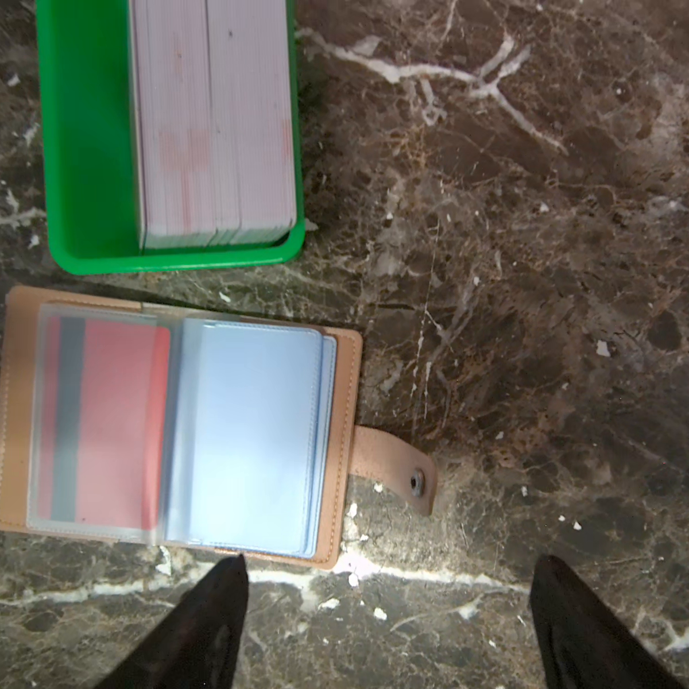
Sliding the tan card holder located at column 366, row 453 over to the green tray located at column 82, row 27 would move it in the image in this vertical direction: up.
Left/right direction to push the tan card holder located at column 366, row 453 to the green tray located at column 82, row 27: left.
